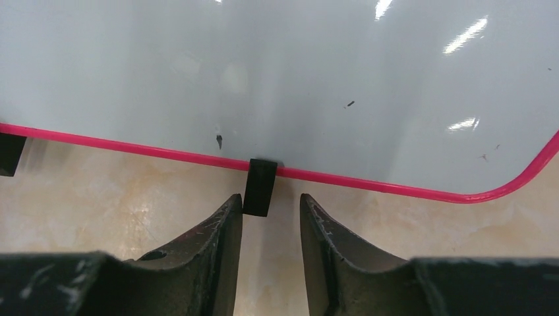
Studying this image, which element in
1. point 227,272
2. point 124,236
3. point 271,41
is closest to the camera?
point 227,272

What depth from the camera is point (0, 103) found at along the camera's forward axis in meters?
0.136

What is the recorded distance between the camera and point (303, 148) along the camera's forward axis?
0.448 feet

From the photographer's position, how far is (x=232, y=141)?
137 millimetres

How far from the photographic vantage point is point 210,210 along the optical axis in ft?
0.548

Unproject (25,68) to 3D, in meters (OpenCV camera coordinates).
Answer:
(-0.116, -0.042, 0.129)

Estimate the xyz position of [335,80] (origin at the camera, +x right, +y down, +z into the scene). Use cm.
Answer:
(2.4, -3.4, 12.2)

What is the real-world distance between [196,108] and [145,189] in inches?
2.76

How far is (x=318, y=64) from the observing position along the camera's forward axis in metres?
0.120

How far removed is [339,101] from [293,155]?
1.31 inches

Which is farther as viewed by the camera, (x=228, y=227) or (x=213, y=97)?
(x=213, y=97)

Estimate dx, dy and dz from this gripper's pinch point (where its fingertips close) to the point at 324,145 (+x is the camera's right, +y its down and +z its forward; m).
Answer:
(0.025, -0.028, -0.014)

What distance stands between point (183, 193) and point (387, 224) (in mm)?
121

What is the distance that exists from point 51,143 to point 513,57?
0.243 meters

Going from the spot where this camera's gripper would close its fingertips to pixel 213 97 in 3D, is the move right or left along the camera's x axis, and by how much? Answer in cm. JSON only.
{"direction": "left", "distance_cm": 2.6}

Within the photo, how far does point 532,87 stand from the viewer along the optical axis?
0.118 m

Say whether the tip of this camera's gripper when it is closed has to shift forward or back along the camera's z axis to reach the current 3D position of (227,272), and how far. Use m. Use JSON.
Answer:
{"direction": "back", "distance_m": 0.056}

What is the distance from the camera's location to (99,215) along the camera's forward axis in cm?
16.6

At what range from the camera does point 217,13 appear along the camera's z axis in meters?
0.115

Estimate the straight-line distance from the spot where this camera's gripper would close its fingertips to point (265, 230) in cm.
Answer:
2.7

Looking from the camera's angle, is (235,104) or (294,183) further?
(294,183)

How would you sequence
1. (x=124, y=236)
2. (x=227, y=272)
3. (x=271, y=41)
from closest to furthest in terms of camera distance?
(x=227, y=272) < (x=271, y=41) < (x=124, y=236)

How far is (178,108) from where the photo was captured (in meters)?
0.131

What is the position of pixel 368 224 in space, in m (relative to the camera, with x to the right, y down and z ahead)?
(0.052, 0.038, 0.167)

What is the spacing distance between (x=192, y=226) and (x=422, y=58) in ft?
0.475

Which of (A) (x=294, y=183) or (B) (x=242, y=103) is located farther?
(A) (x=294, y=183)

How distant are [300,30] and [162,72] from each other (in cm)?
6.2
